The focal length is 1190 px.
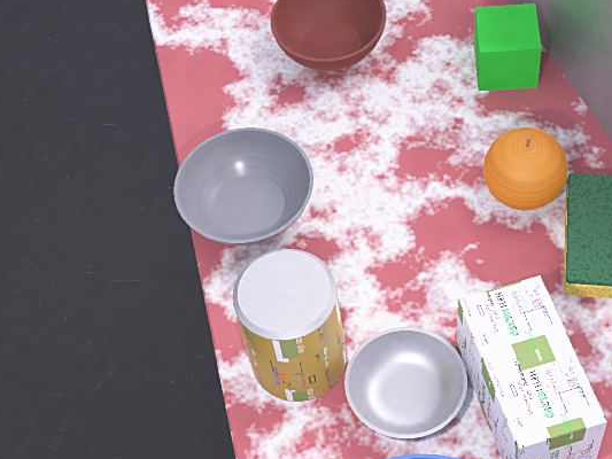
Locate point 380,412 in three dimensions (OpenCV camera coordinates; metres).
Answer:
(0.056, 0.138, 0.894)

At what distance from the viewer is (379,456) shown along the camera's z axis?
2.890 feet

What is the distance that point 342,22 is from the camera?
3.640ft

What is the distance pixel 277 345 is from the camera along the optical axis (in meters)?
0.829

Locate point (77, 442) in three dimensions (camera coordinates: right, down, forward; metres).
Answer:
(-0.335, 0.312, 1.743)

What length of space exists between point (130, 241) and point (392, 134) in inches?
37.85

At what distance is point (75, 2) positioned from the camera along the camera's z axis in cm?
222.7

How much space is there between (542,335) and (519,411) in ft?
0.200

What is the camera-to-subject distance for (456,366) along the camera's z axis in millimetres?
893

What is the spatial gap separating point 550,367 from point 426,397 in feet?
0.363

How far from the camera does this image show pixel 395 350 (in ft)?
3.004

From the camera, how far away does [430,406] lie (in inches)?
35.20

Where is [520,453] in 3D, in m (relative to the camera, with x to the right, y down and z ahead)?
(0.146, 0.152, 0.807)

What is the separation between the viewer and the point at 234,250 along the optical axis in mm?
990

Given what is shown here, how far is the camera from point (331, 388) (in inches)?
35.80
